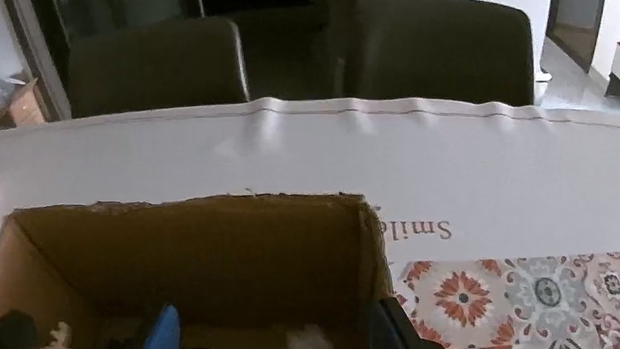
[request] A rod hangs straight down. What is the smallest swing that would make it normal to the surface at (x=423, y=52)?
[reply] 65 degrees
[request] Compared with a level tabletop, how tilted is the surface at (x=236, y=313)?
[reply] 89 degrees
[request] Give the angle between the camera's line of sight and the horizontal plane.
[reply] 40 degrees
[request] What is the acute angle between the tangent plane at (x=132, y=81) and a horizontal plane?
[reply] 62 degrees
